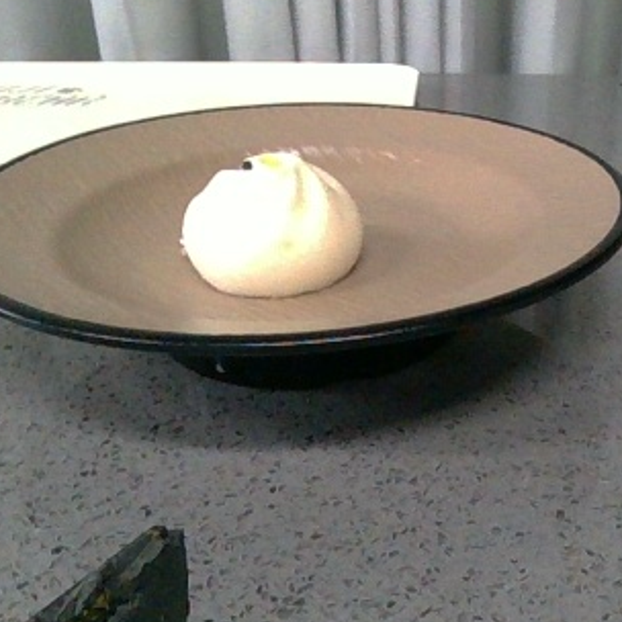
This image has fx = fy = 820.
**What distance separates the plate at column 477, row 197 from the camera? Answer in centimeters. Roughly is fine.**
approximately 32 centimeters

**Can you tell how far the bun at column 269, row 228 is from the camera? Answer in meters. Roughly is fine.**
approximately 0.24 meters

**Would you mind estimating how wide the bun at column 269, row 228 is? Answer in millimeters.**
approximately 57 millimeters

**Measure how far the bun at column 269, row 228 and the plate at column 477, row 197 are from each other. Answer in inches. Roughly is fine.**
approximately 4 inches

